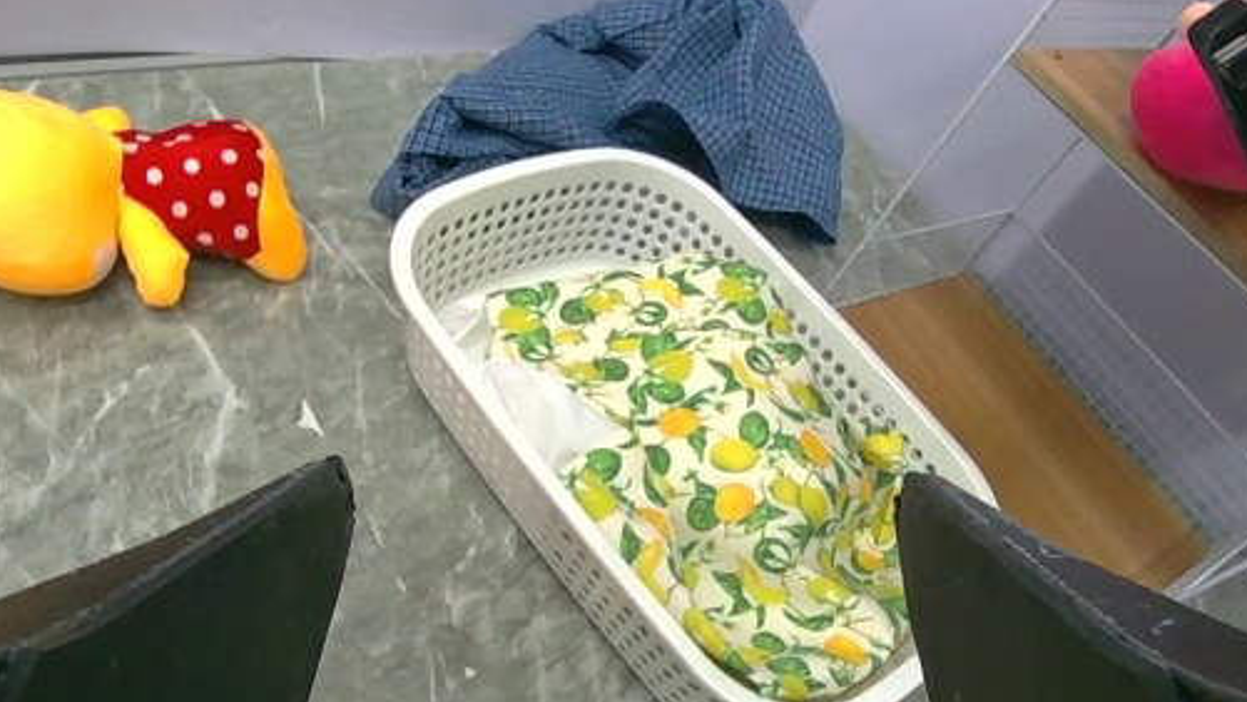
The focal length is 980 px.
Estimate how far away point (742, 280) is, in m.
0.591
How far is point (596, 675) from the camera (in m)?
0.491
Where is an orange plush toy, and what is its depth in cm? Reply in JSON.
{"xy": [26, 192], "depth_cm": 44.9}
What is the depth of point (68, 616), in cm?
8.6
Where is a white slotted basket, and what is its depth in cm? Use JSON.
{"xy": [568, 212], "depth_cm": 62.1}
